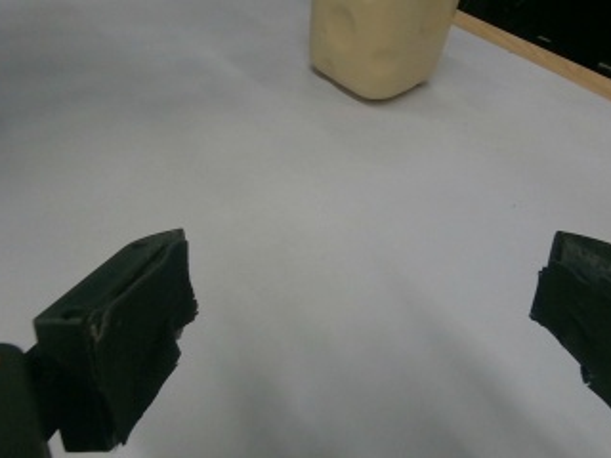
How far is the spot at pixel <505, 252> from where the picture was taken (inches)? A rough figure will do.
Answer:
~9 in.
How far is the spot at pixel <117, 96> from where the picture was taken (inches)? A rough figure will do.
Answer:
~11 in.
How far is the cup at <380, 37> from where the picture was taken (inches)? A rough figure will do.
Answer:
~10 in.
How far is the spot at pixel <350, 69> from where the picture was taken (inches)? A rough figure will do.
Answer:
~12 in.
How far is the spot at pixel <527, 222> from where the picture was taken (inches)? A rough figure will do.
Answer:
~9 in.
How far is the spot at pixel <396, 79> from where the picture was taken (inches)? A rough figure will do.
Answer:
~11 in.
